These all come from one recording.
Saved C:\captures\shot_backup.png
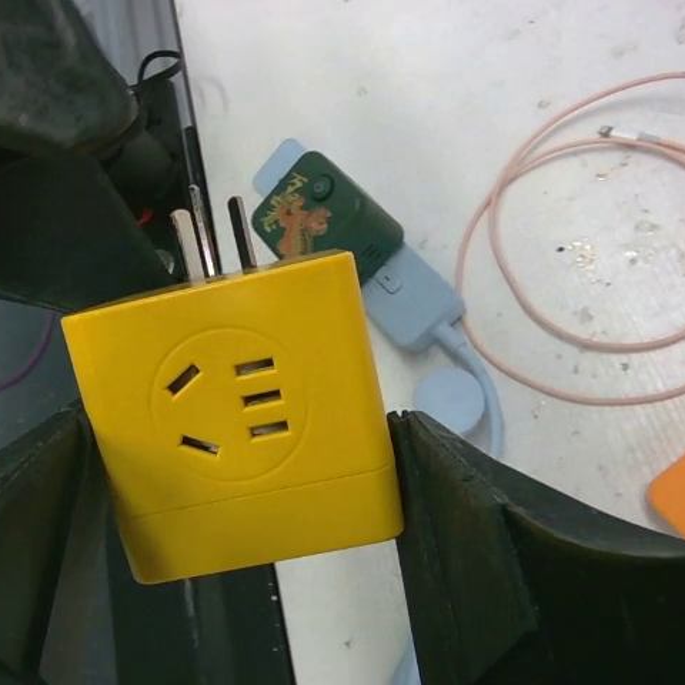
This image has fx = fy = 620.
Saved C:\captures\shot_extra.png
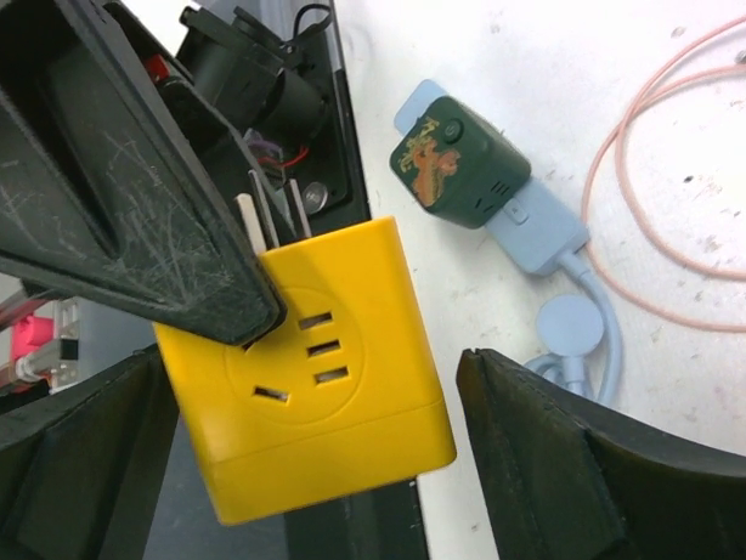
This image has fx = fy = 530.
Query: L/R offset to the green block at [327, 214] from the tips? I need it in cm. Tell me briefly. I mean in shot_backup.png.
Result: About 3.7 cm to the right.
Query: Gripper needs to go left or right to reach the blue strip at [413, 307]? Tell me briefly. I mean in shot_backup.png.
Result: Right, as far as I can tell.
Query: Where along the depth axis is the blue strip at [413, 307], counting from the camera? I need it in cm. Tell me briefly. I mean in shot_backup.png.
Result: 35.1 cm or so.
